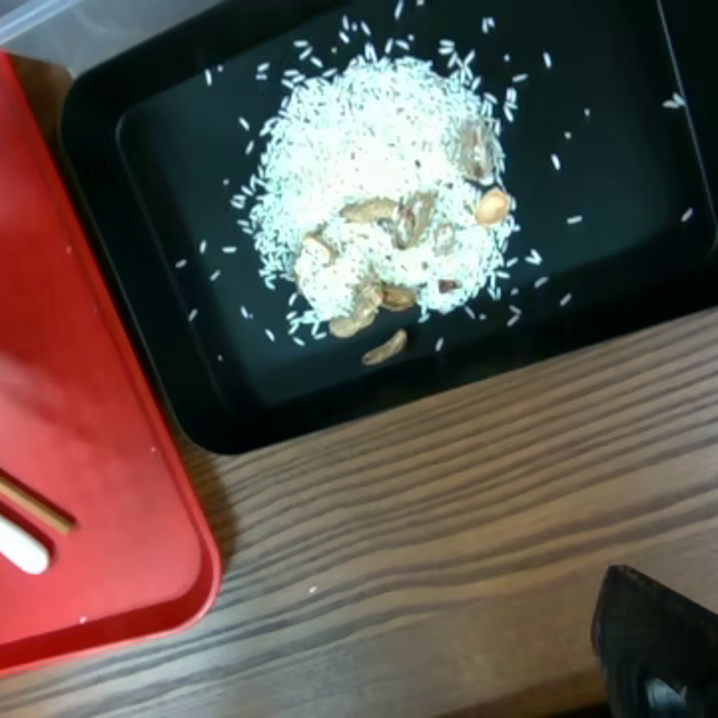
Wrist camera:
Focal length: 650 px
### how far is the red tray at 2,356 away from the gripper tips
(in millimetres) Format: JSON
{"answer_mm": 312}

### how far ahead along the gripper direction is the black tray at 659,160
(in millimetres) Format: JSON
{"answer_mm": 222}

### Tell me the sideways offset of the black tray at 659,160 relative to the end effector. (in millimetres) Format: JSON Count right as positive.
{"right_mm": 164}

